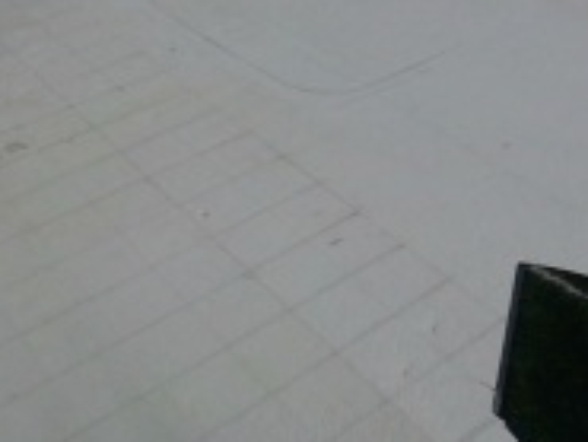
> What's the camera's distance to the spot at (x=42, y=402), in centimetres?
17.5 centimetres
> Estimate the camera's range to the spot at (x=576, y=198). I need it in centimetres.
26.2 centimetres
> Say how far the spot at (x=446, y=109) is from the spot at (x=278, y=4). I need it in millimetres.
113 millimetres
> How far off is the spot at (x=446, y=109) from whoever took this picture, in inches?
11.7 inches
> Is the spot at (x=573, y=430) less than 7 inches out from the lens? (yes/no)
yes
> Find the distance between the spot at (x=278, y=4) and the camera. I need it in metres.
0.360 metres
